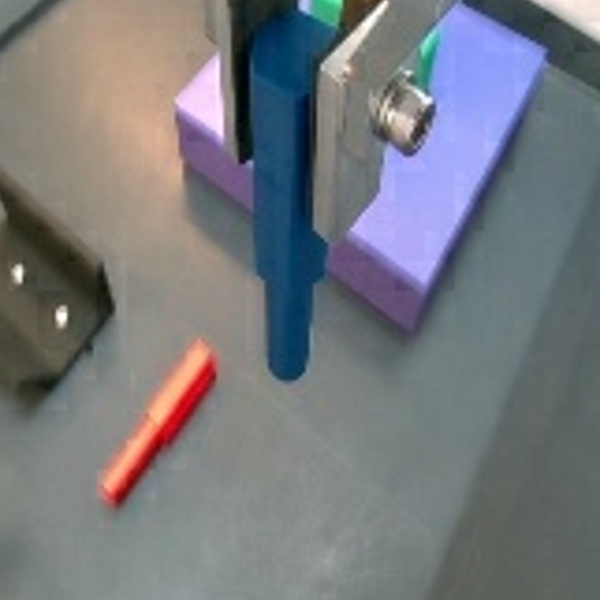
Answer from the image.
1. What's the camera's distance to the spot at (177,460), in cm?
40.0
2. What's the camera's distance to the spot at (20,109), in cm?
53.4
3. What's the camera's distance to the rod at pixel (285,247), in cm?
15.5
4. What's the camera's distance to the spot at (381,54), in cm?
10.9
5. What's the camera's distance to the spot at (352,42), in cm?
11.0
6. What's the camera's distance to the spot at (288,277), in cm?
16.3
